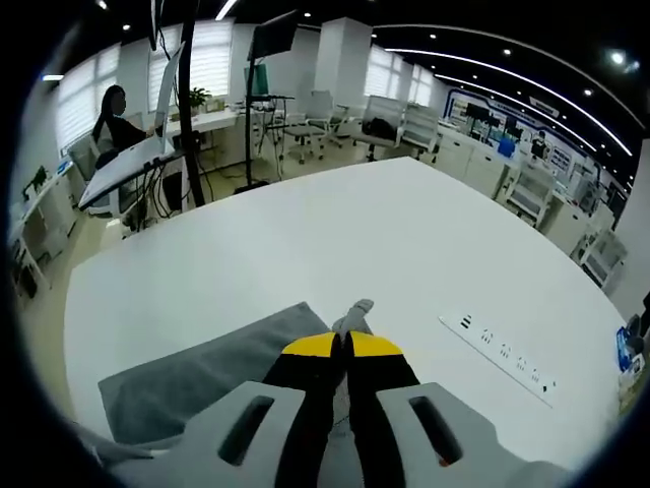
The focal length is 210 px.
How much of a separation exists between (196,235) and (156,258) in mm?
90

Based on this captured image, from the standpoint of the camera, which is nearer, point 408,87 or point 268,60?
point 268,60

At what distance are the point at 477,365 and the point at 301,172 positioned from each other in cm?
240.9

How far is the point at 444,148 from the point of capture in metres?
2.20

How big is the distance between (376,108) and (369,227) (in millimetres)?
2545

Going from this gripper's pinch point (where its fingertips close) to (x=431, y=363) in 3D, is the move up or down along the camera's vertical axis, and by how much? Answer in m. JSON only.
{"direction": "down", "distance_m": 0.096}

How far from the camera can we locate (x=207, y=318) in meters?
0.22

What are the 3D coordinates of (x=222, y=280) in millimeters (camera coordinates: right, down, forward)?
(-160, 60, 270)

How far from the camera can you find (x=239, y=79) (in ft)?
9.94

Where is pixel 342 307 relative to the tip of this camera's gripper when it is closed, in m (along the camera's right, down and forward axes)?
(-0.002, 0.034, 0.137)

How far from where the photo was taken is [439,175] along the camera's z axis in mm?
728

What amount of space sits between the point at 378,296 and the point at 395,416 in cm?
24.5

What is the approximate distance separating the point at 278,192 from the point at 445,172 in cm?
244.1

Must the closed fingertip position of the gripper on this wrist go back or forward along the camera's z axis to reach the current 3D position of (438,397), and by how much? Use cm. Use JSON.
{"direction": "back", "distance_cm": 7.8}

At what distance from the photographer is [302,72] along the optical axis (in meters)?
3.61

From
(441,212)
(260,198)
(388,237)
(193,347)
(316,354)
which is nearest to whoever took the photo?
(316,354)

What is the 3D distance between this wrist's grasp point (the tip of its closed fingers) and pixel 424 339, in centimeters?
16.4

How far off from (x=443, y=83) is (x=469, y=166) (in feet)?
17.71

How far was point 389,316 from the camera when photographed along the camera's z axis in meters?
0.26

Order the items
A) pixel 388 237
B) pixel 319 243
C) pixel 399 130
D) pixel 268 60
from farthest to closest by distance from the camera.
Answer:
1. pixel 268 60
2. pixel 399 130
3. pixel 388 237
4. pixel 319 243

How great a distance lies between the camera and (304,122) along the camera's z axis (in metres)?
2.67

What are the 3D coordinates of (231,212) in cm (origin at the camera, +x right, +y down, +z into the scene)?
(-21.0, -4.9, 39.3)

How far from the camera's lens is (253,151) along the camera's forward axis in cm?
257.1

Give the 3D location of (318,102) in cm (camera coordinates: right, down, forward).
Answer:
(-26.5, -205.8, 279.6)

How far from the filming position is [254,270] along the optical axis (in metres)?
0.29

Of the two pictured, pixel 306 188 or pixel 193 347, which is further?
pixel 306 188

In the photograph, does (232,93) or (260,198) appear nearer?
(260,198)
